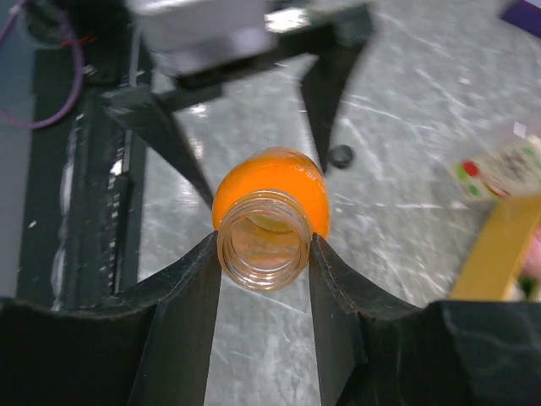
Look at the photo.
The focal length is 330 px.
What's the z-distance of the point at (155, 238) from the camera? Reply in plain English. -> Around 0.428 m.
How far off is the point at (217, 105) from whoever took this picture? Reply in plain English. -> Maybe 0.450 m.
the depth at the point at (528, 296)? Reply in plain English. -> I'd estimate 0.344 m.
